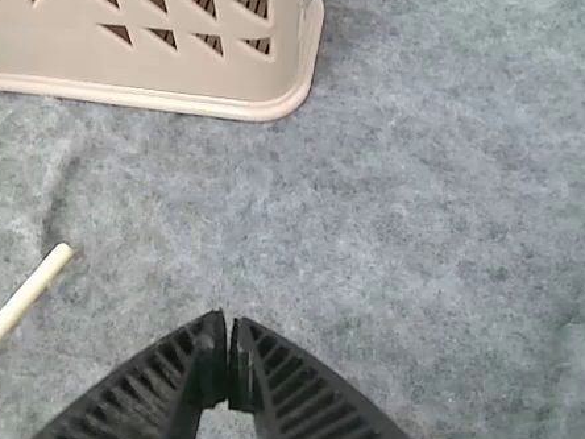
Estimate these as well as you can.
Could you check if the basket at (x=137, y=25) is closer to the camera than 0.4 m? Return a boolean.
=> True
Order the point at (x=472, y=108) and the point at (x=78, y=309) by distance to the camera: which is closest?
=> point at (x=78, y=309)
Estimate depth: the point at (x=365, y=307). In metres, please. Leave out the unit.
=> 0.183
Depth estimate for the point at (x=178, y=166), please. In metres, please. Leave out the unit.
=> 0.206
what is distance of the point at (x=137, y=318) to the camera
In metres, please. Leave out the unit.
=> 0.181
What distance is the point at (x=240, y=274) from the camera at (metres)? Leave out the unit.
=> 0.188
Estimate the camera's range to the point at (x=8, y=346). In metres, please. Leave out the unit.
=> 0.178
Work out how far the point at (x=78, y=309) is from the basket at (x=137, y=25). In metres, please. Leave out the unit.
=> 0.091
